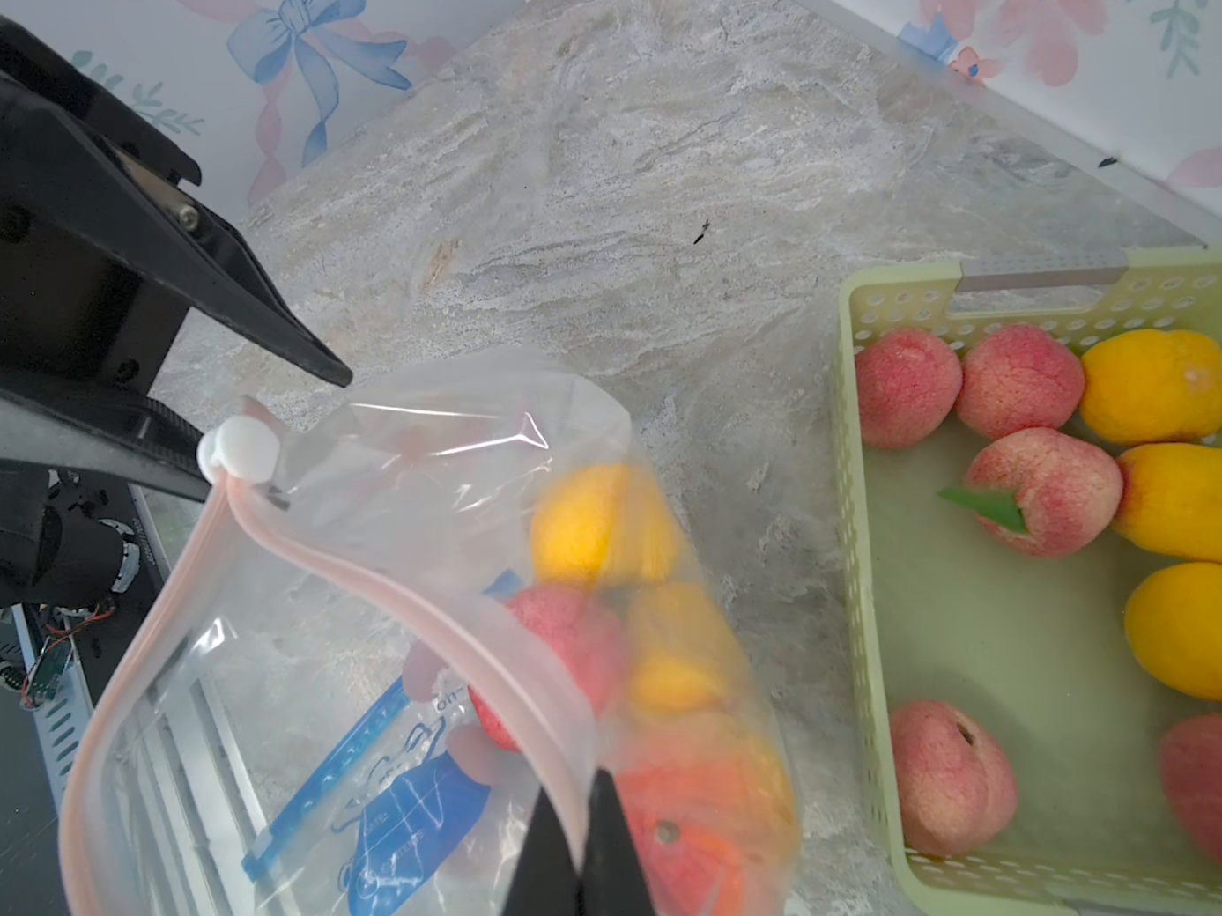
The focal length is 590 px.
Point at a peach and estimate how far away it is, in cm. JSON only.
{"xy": [959, 797], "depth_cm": 26.8}
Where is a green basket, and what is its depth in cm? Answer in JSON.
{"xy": [982, 628], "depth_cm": 34.1}
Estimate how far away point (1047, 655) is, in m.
0.331
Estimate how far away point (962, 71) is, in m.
0.495
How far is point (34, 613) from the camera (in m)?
0.453
